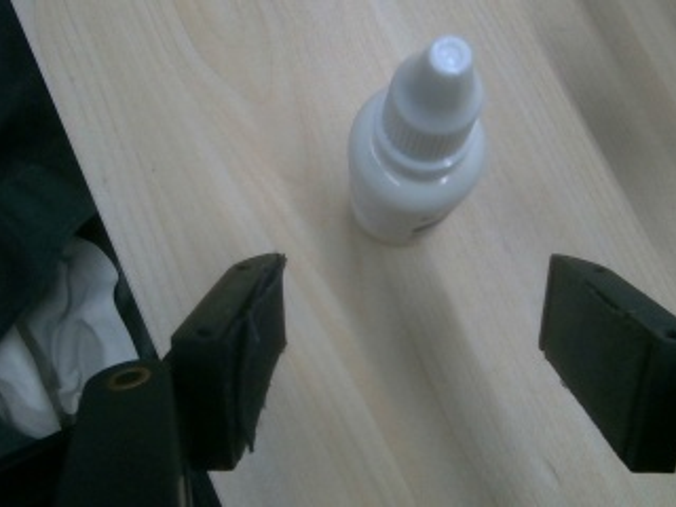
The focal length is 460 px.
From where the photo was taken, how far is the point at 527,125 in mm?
150

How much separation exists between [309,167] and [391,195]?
0.059 metres

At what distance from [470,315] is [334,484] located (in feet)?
0.219

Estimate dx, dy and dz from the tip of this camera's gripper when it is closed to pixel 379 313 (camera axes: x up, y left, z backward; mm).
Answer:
(-13, 4, -34)

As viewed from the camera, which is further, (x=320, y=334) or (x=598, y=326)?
(x=320, y=334)

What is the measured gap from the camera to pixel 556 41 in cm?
15.3

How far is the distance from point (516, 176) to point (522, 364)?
2.42 inches

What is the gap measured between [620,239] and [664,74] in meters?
0.061

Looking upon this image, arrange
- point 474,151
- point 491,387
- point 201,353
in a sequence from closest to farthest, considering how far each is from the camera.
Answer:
point 201,353 → point 474,151 → point 491,387

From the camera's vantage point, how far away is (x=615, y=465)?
0.138 metres

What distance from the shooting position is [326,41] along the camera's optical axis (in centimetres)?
15.7

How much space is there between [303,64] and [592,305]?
121 mm

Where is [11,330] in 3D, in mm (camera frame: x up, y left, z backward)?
(-33, 138, -205)

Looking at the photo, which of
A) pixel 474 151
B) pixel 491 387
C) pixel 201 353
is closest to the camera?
pixel 201 353

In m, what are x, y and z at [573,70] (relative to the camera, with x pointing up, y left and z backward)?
(0.063, -0.081, -0.152)

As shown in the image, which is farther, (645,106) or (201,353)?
(645,106)

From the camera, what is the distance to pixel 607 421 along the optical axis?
75mm

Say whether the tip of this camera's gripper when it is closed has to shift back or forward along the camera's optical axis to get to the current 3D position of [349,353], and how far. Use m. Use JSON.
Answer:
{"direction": "forward", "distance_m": 0.033}

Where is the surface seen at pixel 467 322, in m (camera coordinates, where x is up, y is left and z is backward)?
(-0.022, -0.042, -0.144)

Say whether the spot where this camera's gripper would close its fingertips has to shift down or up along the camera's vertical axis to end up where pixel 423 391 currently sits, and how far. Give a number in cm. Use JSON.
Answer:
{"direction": "down", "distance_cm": 3.7}

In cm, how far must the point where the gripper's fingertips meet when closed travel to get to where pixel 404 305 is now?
3.6

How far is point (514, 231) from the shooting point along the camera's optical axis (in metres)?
0.147

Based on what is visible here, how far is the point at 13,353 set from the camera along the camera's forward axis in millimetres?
203

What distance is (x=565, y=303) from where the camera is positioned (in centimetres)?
8.8

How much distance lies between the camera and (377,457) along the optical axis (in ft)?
0.462

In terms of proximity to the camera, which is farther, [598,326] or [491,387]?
[491,387]

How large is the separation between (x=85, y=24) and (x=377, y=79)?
10.0cm
